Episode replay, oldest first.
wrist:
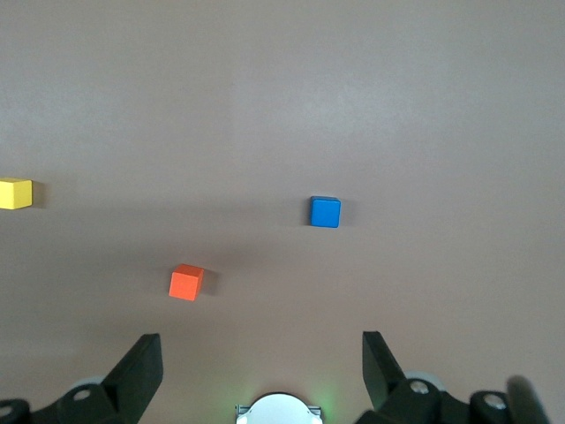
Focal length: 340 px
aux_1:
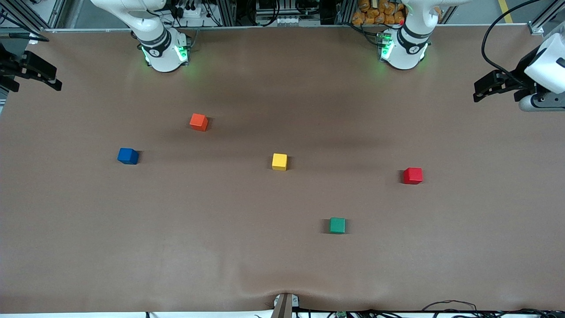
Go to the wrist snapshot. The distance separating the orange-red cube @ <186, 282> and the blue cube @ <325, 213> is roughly 11 in.
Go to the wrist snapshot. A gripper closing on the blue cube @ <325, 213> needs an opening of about 2 in.
